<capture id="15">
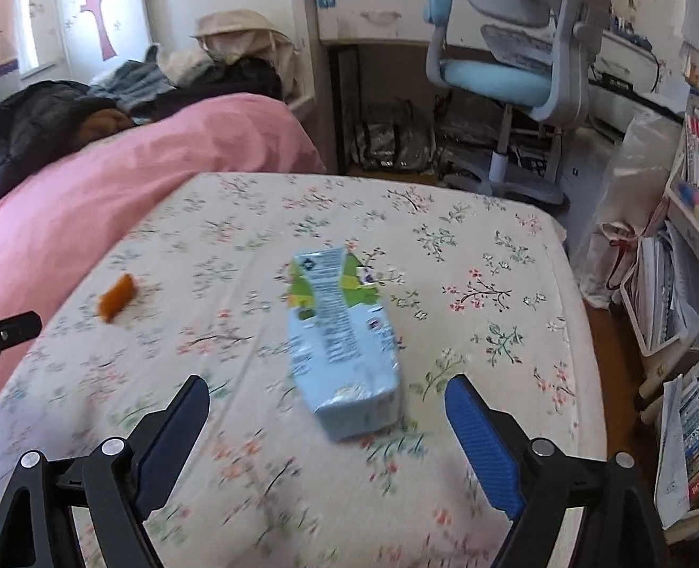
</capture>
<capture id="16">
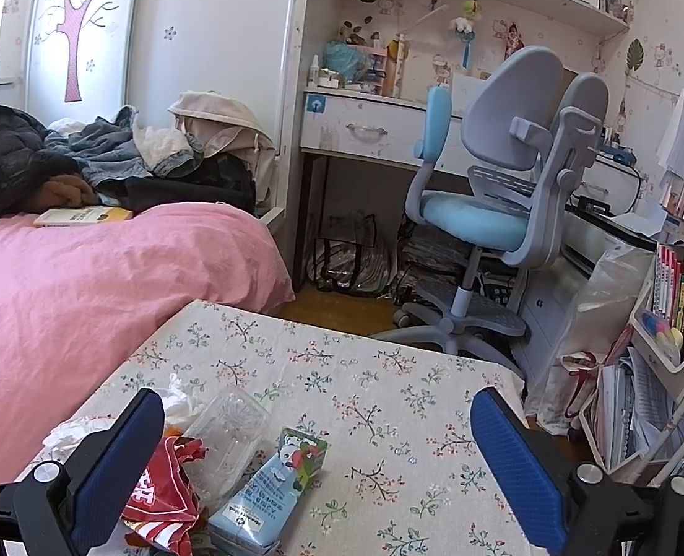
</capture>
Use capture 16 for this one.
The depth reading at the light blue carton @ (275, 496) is 25.2cm.
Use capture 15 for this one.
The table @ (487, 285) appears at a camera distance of 26.3cm.
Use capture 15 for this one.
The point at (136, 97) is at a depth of 68.7cm.
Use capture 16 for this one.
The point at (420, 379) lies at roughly 47.9cm from the camera.
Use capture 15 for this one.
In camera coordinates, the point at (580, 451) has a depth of 15.0cm.
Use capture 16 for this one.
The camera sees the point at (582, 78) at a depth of 65.1cm.
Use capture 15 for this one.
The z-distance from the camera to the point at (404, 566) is 11.9cm.
